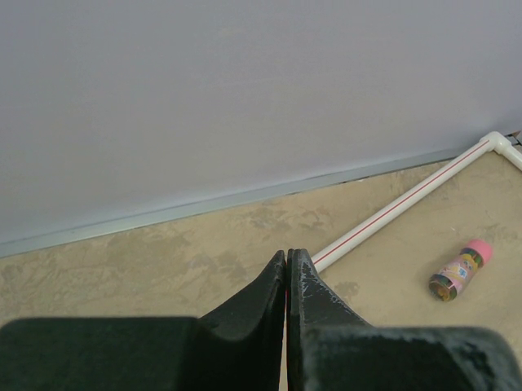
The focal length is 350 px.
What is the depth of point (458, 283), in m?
0.512
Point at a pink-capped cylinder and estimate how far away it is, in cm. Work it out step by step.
Position in the image: (449, 281)
Endpoints: (452, 260), (471, 279)
Size in the image = sqrt((471 - 452)^2 + (279 - 260)^2) = 27 px
Actual size: about 3.9 cm
Distance = focal length * actual size / size in the image = 350 * 3.9 / 27 = 50.6 cm
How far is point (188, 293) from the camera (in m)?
0.479
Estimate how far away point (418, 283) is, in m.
0.548
